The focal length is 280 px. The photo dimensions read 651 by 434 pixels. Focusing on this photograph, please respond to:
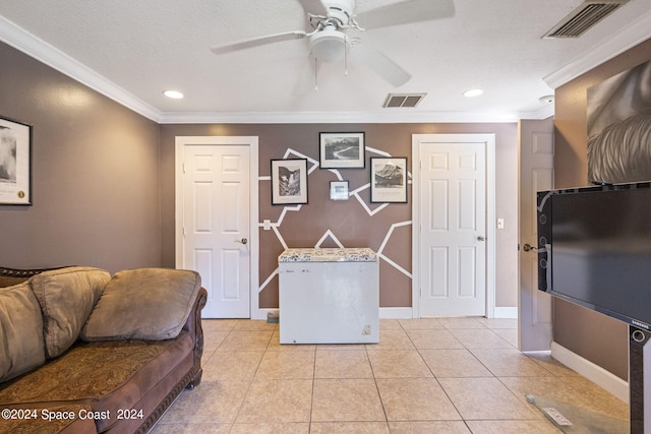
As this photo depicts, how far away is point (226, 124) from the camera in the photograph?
3.27m

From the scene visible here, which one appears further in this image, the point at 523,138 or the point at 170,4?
the point at 523,138

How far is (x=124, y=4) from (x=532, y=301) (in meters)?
3.63

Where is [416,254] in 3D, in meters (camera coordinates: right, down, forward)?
(1.07, 0.44, 3.25)

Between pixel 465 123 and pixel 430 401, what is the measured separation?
290cm

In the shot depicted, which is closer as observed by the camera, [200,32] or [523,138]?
[200,32]

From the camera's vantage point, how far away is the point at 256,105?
9.65ft

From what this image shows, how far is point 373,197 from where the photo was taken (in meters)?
3.26

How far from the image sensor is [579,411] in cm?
174

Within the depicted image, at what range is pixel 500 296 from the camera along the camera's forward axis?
3.28 m

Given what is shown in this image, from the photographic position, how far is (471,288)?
328cm

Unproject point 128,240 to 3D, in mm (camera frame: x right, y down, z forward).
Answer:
(-1979, 235, 2775)

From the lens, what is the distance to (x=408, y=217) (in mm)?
3270

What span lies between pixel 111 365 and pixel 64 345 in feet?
1.20

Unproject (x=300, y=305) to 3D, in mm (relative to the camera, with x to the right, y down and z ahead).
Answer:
(-236, 840, 2619)

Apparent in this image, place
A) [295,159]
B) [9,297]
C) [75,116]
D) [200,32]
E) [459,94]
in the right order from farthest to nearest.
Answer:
[295,159]
[459,94]
[75,116]
[200,32]
[9,297]

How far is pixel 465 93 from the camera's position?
2678 millimetres

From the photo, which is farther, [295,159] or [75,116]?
[295,159]

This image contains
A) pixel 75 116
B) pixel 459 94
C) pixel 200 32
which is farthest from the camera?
pixel 459 94

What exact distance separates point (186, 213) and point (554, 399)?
3.71 meters

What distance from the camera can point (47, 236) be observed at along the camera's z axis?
1.97 m

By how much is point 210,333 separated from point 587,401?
3.15m

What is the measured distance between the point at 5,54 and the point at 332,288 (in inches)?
110
